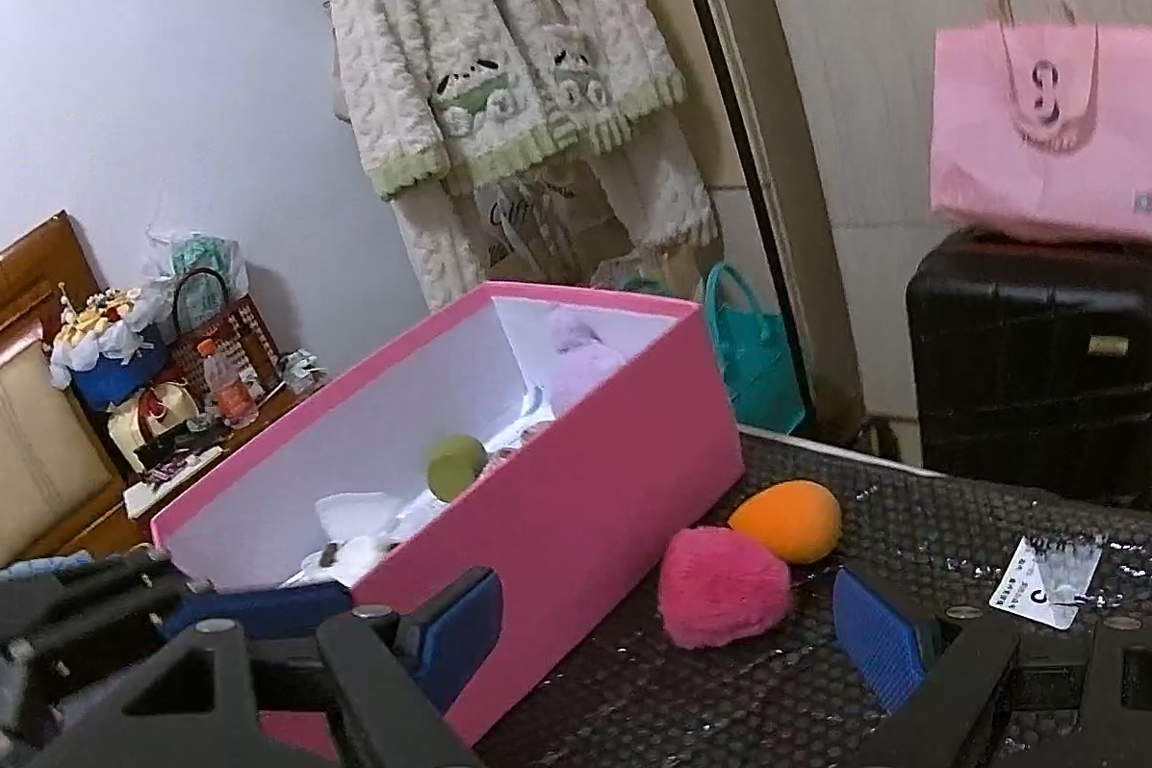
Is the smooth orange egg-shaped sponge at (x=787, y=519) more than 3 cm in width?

Yes

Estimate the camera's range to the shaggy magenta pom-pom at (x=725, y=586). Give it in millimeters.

Roughly 302 mm

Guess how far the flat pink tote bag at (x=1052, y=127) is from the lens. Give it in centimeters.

Roughly 70.8 cm

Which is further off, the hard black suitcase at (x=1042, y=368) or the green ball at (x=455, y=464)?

The hard black suitcase

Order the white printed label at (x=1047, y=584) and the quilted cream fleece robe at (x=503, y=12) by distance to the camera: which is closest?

The white printed label

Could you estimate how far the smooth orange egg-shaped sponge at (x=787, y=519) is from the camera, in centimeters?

Roughly 32.5 cm

